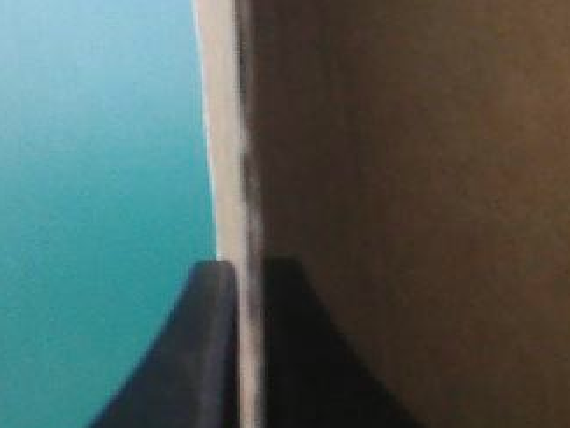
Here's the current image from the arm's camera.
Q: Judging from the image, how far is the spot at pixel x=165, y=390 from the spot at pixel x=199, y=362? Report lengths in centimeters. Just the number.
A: 0.6
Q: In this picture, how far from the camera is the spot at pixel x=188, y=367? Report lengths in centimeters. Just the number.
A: 9.1
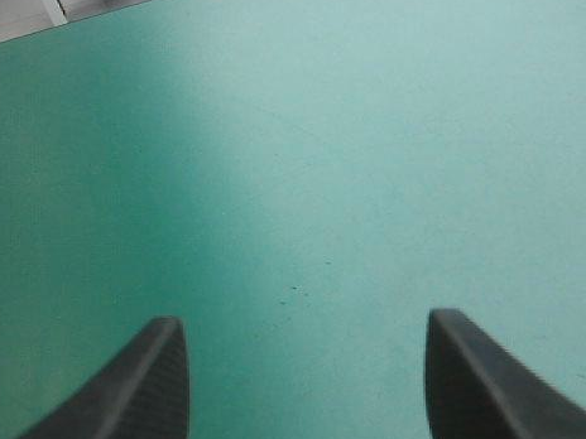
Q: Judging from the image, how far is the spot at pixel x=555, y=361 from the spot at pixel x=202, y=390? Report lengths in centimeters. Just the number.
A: 20.4
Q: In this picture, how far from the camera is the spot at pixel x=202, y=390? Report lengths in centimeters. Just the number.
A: 38.0
